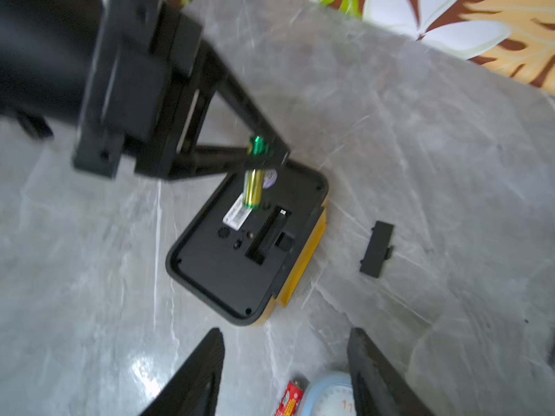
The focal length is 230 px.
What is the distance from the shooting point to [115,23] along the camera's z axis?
0.246ft

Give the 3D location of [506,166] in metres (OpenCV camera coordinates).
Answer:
(0.255, -0.043, 0.253)

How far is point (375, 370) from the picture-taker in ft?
0.230

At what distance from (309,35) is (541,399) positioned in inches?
19.54

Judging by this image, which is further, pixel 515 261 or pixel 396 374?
pixel 515 261

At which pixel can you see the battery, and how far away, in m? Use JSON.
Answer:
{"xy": [253, 187], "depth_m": 0.170}

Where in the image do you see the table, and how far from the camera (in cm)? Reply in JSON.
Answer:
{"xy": [421, 143], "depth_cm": 27.9}

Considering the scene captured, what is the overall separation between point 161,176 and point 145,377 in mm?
185

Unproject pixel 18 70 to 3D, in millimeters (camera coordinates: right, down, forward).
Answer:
(-92, -45, 85)

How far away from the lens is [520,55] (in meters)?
0.317

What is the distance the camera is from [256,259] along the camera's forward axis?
0.204 m

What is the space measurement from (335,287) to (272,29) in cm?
42.9

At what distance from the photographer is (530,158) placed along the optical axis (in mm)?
254

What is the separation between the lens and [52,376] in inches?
8.48

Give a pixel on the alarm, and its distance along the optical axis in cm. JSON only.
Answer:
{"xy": [215, 273], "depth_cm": 20.1}

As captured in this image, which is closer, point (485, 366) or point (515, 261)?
point (485, 366)

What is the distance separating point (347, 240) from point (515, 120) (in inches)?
10.26

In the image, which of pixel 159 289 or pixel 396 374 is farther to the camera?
pixel 159 289

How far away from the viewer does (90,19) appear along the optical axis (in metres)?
0.090

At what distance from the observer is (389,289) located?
213mm
